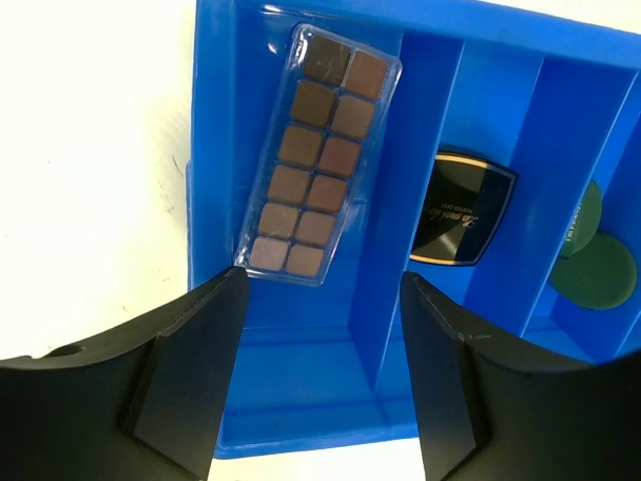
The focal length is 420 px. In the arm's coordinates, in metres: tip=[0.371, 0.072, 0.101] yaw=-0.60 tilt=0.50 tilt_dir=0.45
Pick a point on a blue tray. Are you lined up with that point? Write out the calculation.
Blue tray: at (422, 6)
Spot straight below the gripper: (287, 200)
Gap right in the image ≈ 0.031 m
Gap up in the image ≈ 0.087 m
Image right, in the arm's axes = (cos(yaw), sin(yaw)) = (cos(-0.60), sin(-0.60)) = (0.825, -0.565)
Image up, in the arm's axes = (-sin(yaw), cos(yaw)) = (0.565, 0.825)
Move = gap right × image right + gap up × image up = 0.031 × (0.825, -0.565) + 0.087 × (0.565, 0.825) = (0.075, 0.054) m
Target = tip + move = (0.371, 0.072) + (0.075, 0.054) = (0.446, 0.126) m
Distance to move = √(0.075² + 0.054²) = 0.092 m
Lined up (within 0.02 m)? 0.092 ≥ 0.02, so no
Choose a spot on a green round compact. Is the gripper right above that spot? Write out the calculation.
Green round compact: at (596, 271)
Spot straight below the gripper: (287, 200)
Gap right in the image ≈ 0.195 m
Gap up in the image ≈ -0.058 m
Image right, in the arm's axes = (cos(yaw), sin(yaw)) = (cos(-0.60), sin(-0.60)) = (0.825, -0.565)
Image up, in the arm's axes = (-sin(yaw), cos(yaw)) = (0.565, 0.825)
Move = gap right × image right + gap up × image up = 0.195 × (0.825, -0.565) + (-0.058) × (0.565, 0.825) = (0.128, -0.158) m
Target = tip + move = (0.371, 0.072) + (0.128, -0.158) = (0.499, -0.086) m
Distance to move = √(0.128² + (-0.158)²) = 0.203 m
Lined up (within 0.02 m)? 0.203 ≥ 0.02, so no
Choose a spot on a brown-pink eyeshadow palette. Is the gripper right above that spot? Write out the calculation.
Brown-pink eyeshadow palette: at (317, 159)
Spot straight below the gripper: (287, 200)
Gap right in the image ≈ 0.016 m
Gap up in the image ≈ 0.021 m
Image right, in the arm's axes = (cos(yaw), sin(yaw)) = (cos(-0.60), sin(-0.60)) = (0.825, -0.565)
Image up, in the arm's axes = (-sin(yaw), cos(yaw)) = (0.565, 0.825)
Move = gap right × image right + gap up × image up = 0.016 × (0.825, -0.565) + 0.021 × (0.565, 0.825) = (0.025, 0.008) m
Target = tip + move = (0.371, 0.072) + (0.025, 0.008) = (0.396, 0.080) m
Distance to move = √(0.025² + 0.008²) = 0.026 m
Lined up (within 0.02 m)? 0.026 ≥ 0.02, so no
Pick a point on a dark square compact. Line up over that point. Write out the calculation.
Dark square compact: at (461, 210)
Spot straight below the gripper: (287, 200)
Gap right in the image ≈ 0.093 m
Gap up in the image ≈ -0.009 m
Image right, in the arm's axes = (cos(yaw), sin(yaw)) = (cos(-0.60), sin(-0.60)) = (0.825, -0.565)
Image up, in the arm's axes = (-sin(yaw), cos(yaw)) = (0.565, 0.825)
Move = gap right × image right + gap up × image up = 0.093 × (0.825, -0.565) + (-0.009) × (0.565, 0.825) = (0.072, -0.060) m
Target = tip + move = (0.371, 0.072) + (0.072, -0.060) = (0.443, 0.012) m
Distance to move = √(0.072² + (-0.060)²) = 0.094 m
Lined up to begin with (within 0.02 m)? 0.094 ≥ 0.02, so no
